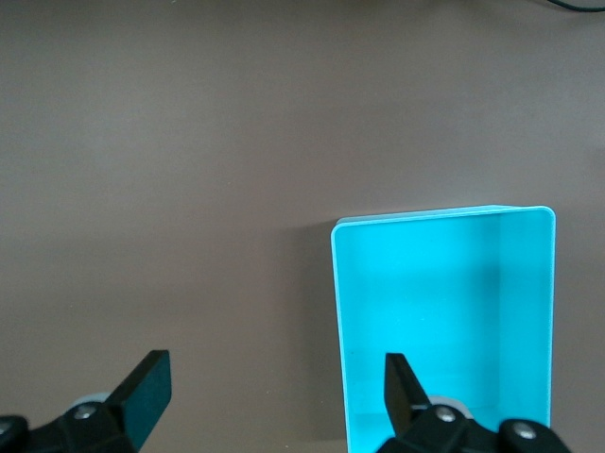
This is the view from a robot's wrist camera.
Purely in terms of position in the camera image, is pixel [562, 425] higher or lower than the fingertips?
lower

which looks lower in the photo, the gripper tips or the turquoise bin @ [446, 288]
the gripper tips

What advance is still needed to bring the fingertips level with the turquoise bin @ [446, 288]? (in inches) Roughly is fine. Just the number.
13

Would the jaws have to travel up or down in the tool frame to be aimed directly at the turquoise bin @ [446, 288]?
down

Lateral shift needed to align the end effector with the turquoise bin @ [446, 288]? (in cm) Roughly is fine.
21 to the right

